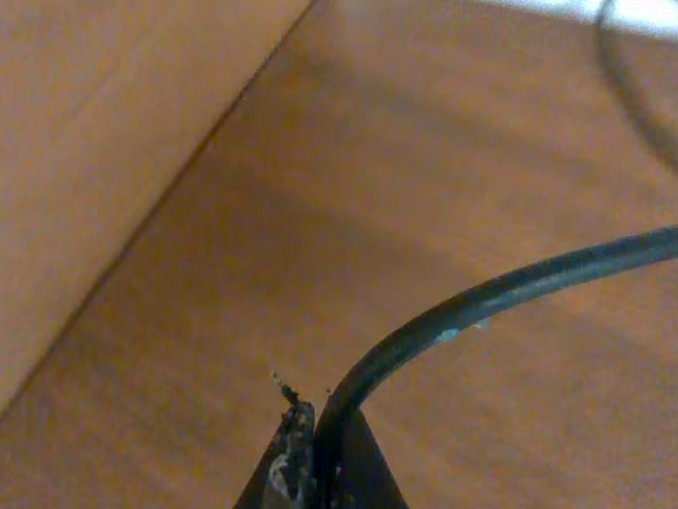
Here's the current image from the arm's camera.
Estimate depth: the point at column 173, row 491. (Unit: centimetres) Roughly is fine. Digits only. 21
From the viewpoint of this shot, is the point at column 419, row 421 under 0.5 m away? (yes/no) Yes
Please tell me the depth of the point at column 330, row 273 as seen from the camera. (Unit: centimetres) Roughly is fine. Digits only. 24
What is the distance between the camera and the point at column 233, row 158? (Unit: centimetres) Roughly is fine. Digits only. 28
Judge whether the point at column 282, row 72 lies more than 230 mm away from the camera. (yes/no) Yes
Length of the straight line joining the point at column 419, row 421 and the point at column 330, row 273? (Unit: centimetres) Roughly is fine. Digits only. 7
